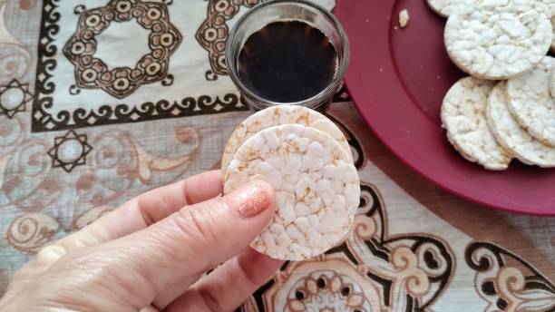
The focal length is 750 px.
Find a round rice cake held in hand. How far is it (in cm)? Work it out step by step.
Location: (298, 188)
Opposite edges: (271, 128), (326, 249)
Size in the image = sqrt((326 - 271)^2 + (249 - 128)^2) = 133 px
Physical size ≈ 6.3 cm
Distance = focal length * physical size / size in the image = 750 * 6.3 / 133 = 35.5 cm
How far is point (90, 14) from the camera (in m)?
0.486
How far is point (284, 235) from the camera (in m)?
0.358
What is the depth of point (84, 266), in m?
0.329
